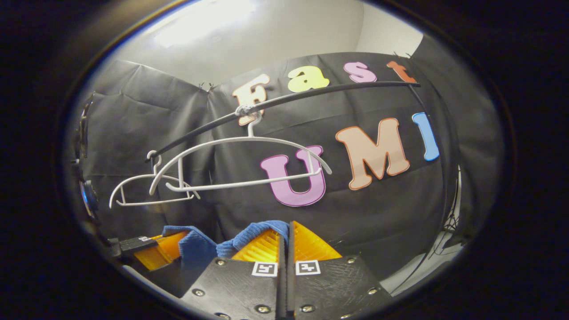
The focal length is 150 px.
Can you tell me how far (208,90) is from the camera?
2.857ft

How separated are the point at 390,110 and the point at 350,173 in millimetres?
445

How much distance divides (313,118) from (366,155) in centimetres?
31.3

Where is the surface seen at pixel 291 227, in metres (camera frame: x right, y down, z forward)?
(0.005, 0.067, 0.120)

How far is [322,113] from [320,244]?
2.149 ft

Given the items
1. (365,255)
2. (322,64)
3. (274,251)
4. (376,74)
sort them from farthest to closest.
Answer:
1. (322,64)
2. (376,74)
3. (365,255)
4. (274,251)

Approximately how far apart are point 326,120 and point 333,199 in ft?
1.336

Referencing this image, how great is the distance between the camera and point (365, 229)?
509mm

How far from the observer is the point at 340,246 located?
51.9 cm

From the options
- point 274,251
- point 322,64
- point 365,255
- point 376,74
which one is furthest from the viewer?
point 322,64

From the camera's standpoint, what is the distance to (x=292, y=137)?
656 mm

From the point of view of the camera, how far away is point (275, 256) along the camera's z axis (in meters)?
0.078

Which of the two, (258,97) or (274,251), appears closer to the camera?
(274,251)

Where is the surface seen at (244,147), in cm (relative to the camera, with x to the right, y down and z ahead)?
(-21.1, -9.1, 71.3)

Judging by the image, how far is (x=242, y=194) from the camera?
676mm

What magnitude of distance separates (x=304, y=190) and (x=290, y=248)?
541mm

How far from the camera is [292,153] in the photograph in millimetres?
654

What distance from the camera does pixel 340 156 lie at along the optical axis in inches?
22.86

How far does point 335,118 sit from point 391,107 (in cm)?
34.1

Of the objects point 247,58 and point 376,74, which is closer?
point 376,74

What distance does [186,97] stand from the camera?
2.042 ft

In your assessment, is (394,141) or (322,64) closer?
(394,141)

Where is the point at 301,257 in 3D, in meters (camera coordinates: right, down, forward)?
(0.011, 0.072, 0.077)
